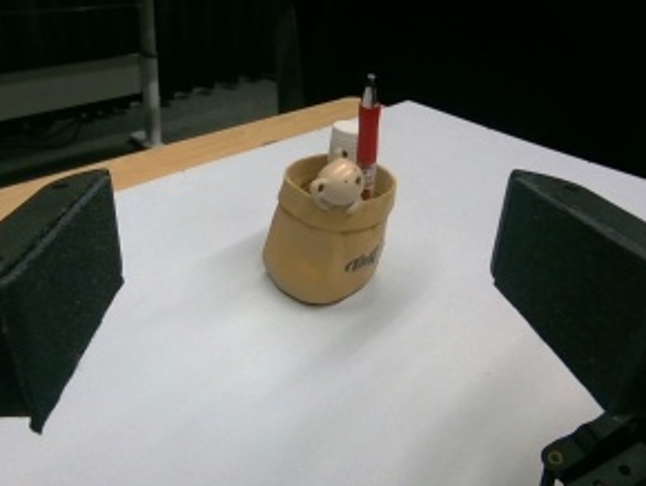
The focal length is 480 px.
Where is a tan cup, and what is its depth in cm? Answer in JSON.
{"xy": [324, 241], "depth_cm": 29.7}
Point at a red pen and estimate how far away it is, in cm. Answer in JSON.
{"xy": [366, 146], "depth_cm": 27.1}
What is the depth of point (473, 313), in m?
0.327
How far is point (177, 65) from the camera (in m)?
2.509
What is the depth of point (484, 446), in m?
0.242
